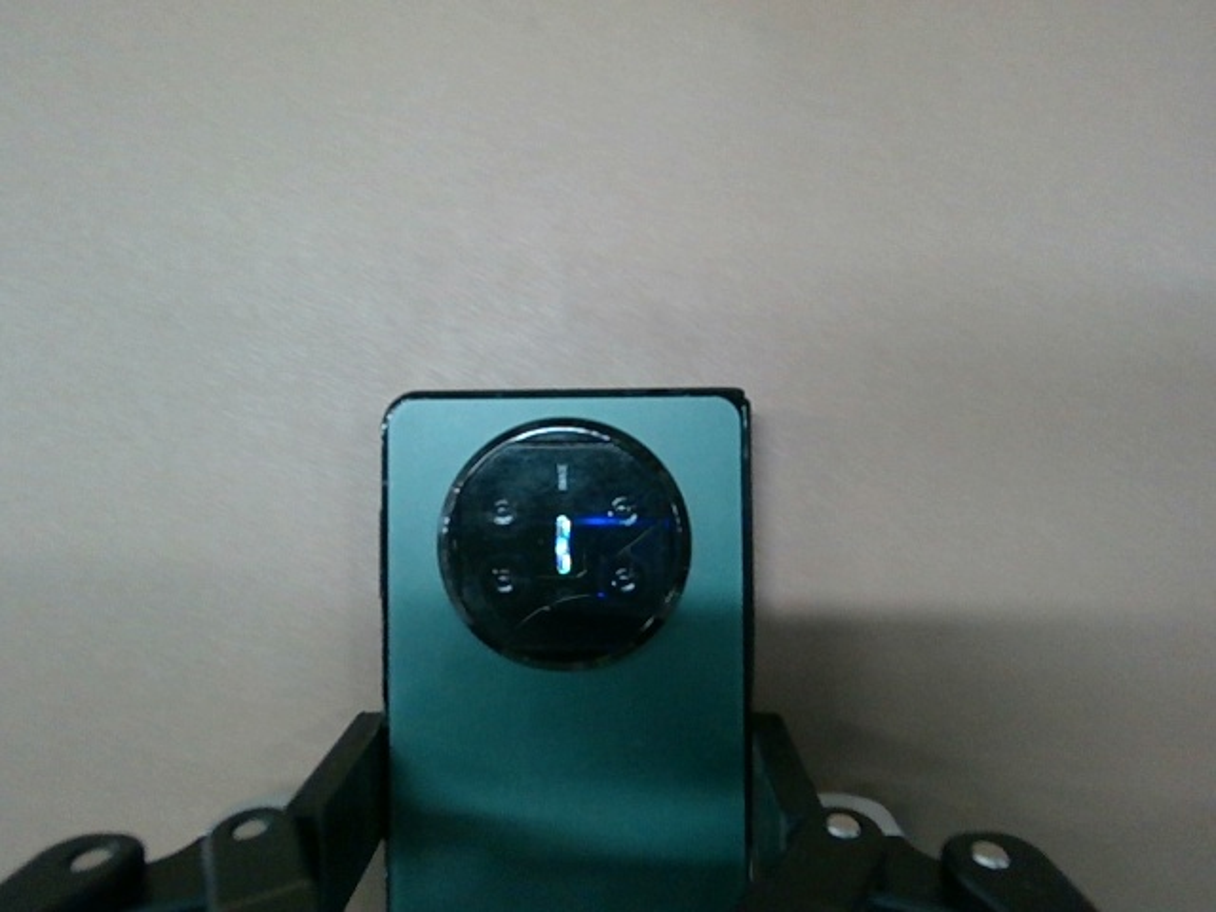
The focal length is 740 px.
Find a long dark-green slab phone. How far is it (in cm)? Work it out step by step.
Position in the image: (567, 531)
Edges: (384, 650), (749, 650)
Size in the image = 749 - 384 = 365 px
Physical size: about 6.7 cm
Depth = focal length * physical size / size in the image = 740 * 6.7 / 365 = 13.6 cm
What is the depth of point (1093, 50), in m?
0.157
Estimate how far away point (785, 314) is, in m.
0.156
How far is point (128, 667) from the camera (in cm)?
15.7
